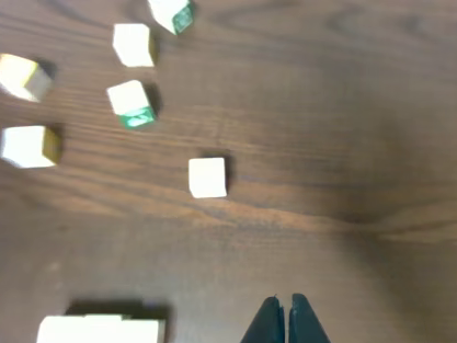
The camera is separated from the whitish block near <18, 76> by 33.9 centimetres.
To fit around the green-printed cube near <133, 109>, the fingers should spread 3.4 centimetres.
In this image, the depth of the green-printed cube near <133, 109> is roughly 33.8 centimetres.
